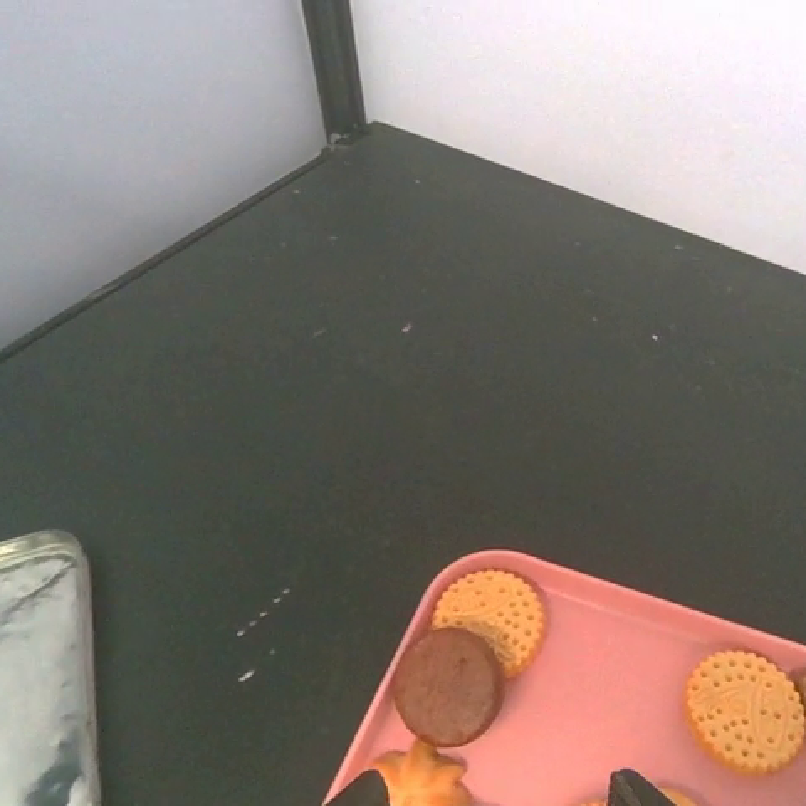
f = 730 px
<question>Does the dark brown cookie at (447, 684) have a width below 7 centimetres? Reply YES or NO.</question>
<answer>YES</answer>
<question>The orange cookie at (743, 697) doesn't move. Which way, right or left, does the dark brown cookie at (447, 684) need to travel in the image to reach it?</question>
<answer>right</answer>
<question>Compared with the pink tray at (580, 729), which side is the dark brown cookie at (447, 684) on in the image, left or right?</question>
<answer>left</answer>
